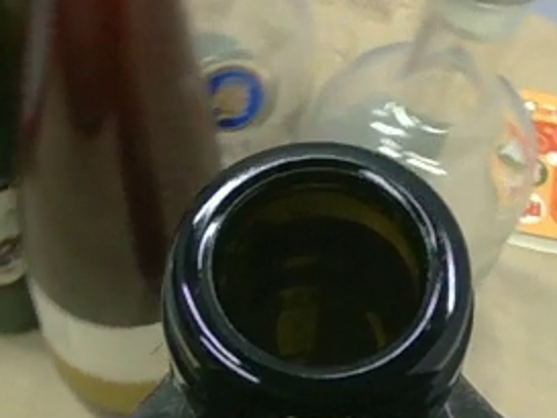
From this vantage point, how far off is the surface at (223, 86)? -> It's about 0.331 m away.
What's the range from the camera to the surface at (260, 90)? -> Around 0.336 m.
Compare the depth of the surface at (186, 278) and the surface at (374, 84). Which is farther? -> The surface at (374, 84), it's more distant.
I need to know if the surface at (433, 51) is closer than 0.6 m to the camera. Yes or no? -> yes
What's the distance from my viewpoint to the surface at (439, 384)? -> Maybe 0.096 m.
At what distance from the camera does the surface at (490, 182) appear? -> The depth is 0.315 m.
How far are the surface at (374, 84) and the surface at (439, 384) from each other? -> Approximately 0.244 m.
